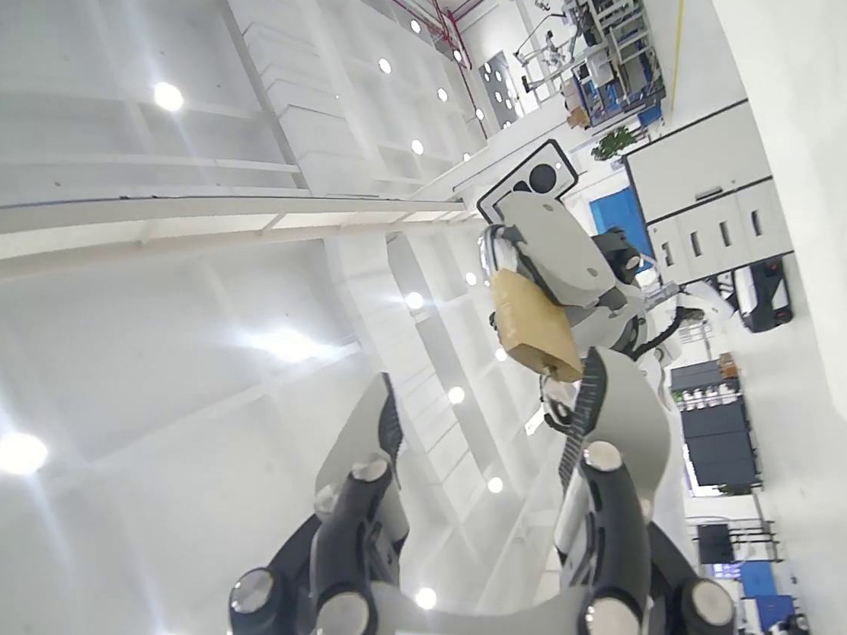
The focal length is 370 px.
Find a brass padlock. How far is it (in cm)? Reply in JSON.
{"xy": [532, 327], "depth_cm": 13.9}
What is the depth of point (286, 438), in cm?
302.5
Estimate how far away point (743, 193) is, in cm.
142.6
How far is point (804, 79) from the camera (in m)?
0.246
